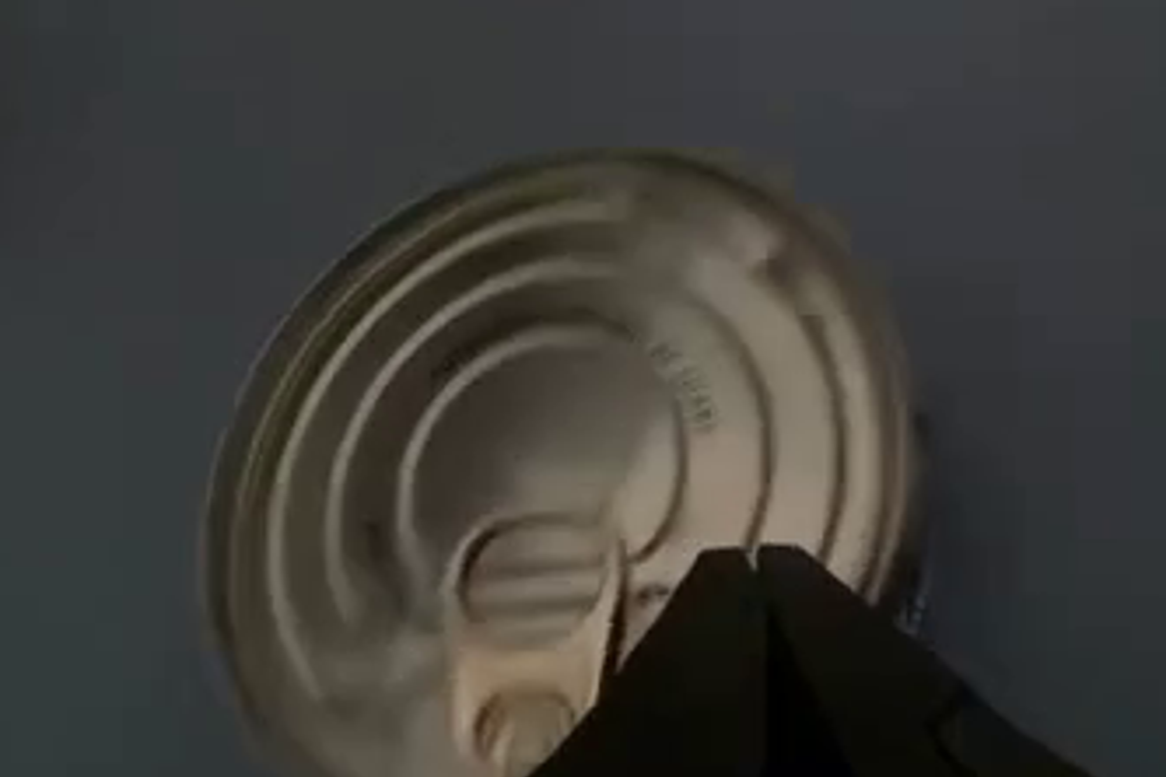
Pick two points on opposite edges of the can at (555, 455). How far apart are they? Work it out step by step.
Real span ~ 8.2 cm
Edge pixels: (215, 629), (873, 294)
Span in pixels = sqrt((873 - 215)**2 + (629 - 294)**2) = 738 px
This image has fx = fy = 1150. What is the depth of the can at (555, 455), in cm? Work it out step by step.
Depth = focal length * real span / span in pixels = 1150 * 8.2 / 738 = 12.8 cm
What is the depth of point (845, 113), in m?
0.174
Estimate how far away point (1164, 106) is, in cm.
15.7
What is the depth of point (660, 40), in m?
0.193
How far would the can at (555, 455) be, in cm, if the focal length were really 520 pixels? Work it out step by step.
Depth = focal length * real span / span in pixels = 520 * 8.2 / 738 = 5.8 cm
